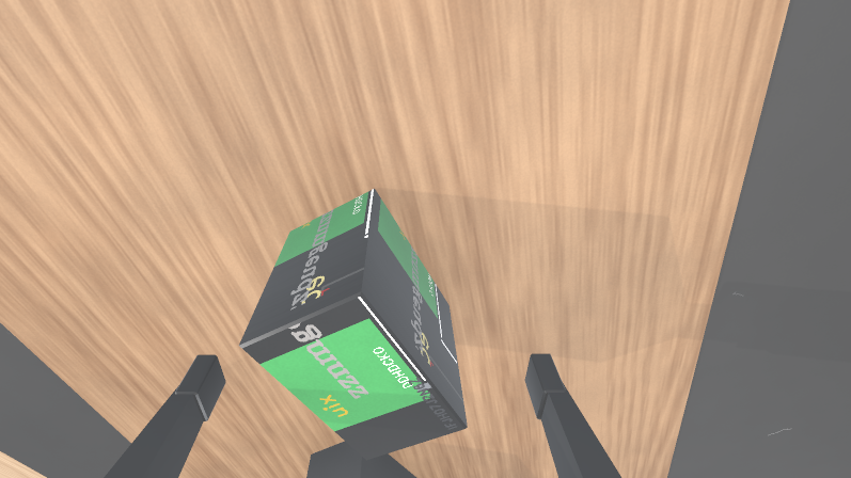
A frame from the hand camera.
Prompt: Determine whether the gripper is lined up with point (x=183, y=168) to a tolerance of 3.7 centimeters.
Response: no

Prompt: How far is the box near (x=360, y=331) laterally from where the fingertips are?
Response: left 0.2 centimeters

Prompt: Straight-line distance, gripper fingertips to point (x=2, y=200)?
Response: 15.7 centimeters

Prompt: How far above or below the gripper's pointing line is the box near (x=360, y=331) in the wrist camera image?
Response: up 2.7 centimeters

